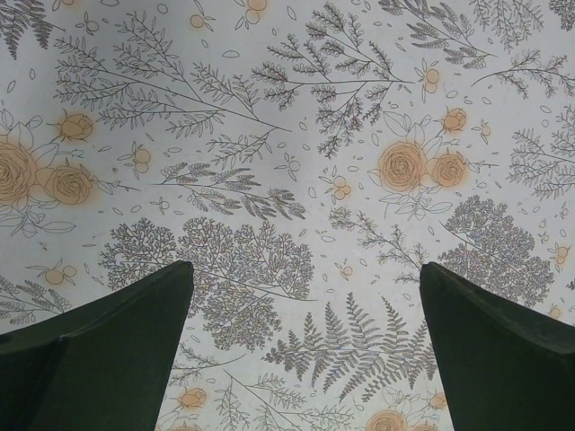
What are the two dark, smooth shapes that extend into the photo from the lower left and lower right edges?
The gripper's fingers
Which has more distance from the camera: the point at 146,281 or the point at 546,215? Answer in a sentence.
It would be the point at 546,215.
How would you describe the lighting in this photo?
The lighting is rather dim, with the corners appearing darker than the centre.
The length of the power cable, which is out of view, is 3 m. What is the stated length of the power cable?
The stated length of the power cable is 3 m.
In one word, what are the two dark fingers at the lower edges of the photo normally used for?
Gripping
